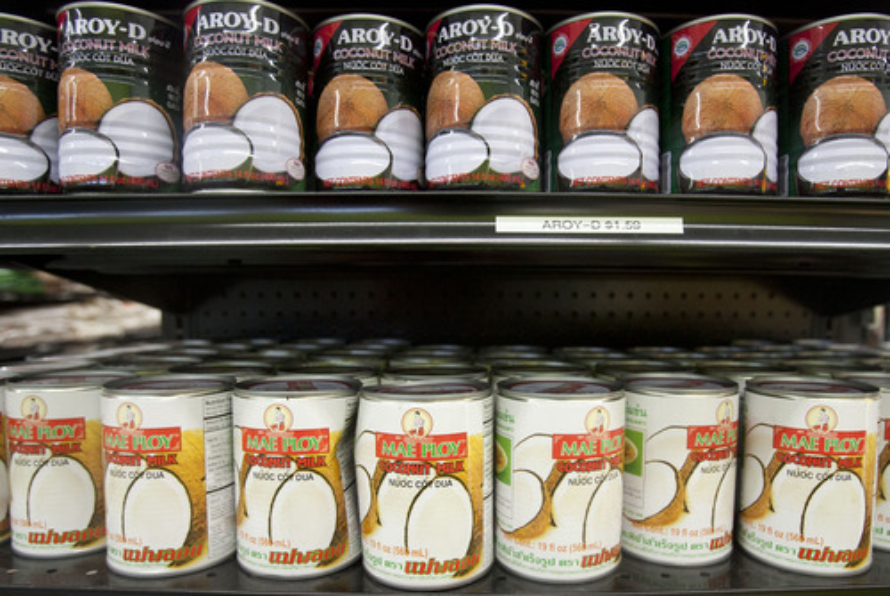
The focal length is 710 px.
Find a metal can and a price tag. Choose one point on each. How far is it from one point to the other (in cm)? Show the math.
Metal can: pixel (426, 483), depth ≈ 41.9 cm
Price tag: pixel (588, 225), depth ≈ 42.6 cm
Offset in the image plane ≈ 18.0 cm
Depth offset = 42.6 - 41.9 = 0.7 cm
Distance = √(offset in the image plane² + depth offset²) = √(18.0² + 0.7²) = 18.0 cm
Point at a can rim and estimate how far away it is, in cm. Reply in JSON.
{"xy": [602, 16], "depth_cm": 47.2}
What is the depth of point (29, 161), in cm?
47.0
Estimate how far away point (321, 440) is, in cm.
43.0
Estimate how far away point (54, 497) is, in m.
0.461
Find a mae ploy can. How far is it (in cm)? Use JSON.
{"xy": [809, 474], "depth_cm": 43.8}
